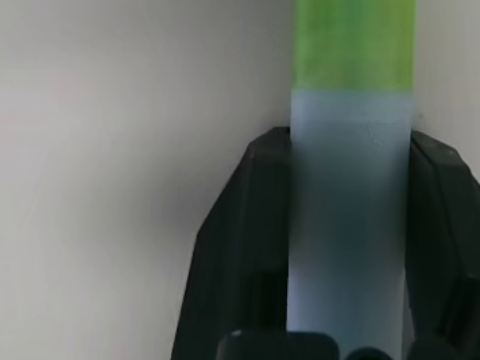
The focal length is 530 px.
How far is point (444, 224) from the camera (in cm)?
8.8
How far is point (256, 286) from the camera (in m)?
0.075
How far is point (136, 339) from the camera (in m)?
0.119
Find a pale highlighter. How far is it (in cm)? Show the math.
Location: (351, 140)
Edge pixels: (291, 138), (409, 143)
Apparent size = sqrt((409 - 291)**2 + (143 - 138)**2) = 118 px
Real size ~ 2.4 cm
Depth = focal length * real size / apparent size = 530 * 2.4 / 118 = 10.8 cm
